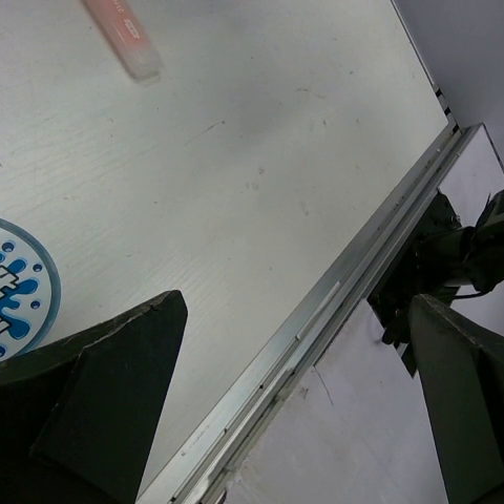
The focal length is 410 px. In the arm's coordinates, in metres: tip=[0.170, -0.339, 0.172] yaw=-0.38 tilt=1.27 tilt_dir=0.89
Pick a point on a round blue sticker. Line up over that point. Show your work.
Round blue sticker: pixel (20, 278)
Where the gripper would land: (135, 327)
Gap right in the image ≈ -0.073 m
Gap up in the image ≈ 0.011 m
Image right, in the arm's axes = (cos(yaw), sin(yaw)) = (cos(-0.38), sin(-0.38)) = (0.929, -0.371)
Image up, in the arm's axes = (-sin(yaw), cos(yaw)) = (0.371, 0.929)
Move = gap right · image right + gap up · image up = -0.073 · (0.929, -0.371) + 0.011 · (0.371, 0.929) = (-0.064, 0.037) m
New position = tip + move = (0.170, -0.339) + (-0.064, 0.037) = (0.106, -0.302) m
Length of the move = √((-0.064)² + 0.037²) = 0.074 m
Lined up before moving (within 0.02 m)? 0.074 ≥ 0.02, so no
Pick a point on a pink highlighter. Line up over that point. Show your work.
Pink highlighter: pixel (137, 42)
Where the gripper would land: (135, 327)
Gap right in the image ≈ -0.028 m
Gap up in the image ≈ 0.188 m
Image right, in the arm's axes = (cos(yaw), sin(yaw)) = (cos(-0.38), sin(-0.38)) = (0.929, -0.371)
Image up, in the arm's axes = (-sin(yaw), cos(yaw)) = (0.371, 0.929)
Move = gap right · image right + gap up · image up = -0.028 · (0.929, -0.371) + 0.188 · (0.371, 0.929) = (0.044, 0.185) m
New position = tip + move = (0.170, -0.339) + (0.044, 0.185) = (0.214, -0.154) m
Length of the move = √(0.044² + 0.185²) = 0.190 m
Lined up before moving (within 0.02 m)? 0.190 ≥ 0.02, so no
